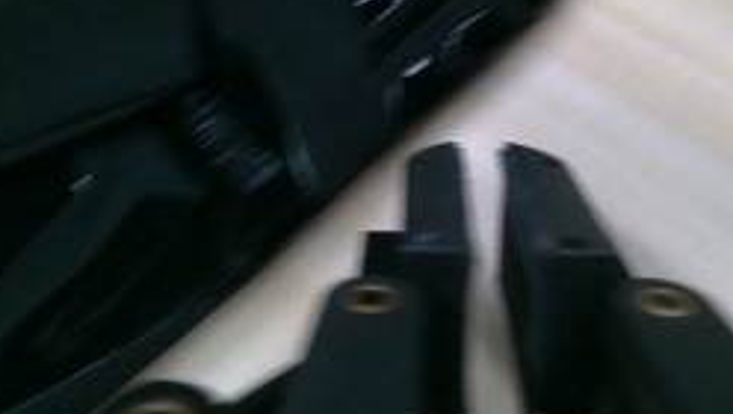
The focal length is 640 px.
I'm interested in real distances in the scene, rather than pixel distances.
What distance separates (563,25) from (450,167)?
0.227 ft

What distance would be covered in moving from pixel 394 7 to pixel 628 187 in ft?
0.203

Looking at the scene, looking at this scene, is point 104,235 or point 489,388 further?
point 104,235

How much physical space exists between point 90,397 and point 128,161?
0.043 meters

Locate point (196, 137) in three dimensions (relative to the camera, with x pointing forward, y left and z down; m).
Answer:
(0.130, 0.034, -0.014)

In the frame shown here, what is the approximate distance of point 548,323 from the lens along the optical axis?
0.074 meters

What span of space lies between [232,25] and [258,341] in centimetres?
6.5

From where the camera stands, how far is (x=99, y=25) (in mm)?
138

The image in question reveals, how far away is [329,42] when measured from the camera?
0.439 feet

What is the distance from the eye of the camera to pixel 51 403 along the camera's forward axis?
116mm

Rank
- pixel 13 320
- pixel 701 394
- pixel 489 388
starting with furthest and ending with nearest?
pixel 13 320 > pixel 489 388 > pixel 701 394

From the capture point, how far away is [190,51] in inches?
5.24

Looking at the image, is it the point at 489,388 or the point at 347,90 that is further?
the point at 347,90

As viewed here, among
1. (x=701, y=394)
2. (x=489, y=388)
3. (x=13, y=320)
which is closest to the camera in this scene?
(x=701, y=394)

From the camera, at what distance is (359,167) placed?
131 millimetres

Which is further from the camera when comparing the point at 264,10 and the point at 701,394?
the point at 264,10

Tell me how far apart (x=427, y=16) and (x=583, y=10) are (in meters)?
0.039

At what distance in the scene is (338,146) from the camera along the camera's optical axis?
128 millimetres

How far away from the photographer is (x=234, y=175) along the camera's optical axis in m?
0.126

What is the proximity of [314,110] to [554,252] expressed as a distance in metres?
0.069

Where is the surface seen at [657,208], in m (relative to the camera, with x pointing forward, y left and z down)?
(0.125, -0.059, 0.000)

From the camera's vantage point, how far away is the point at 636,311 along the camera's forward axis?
66 millimetres

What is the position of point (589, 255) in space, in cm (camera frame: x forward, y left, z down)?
(7.2, -2.5, 0.6)
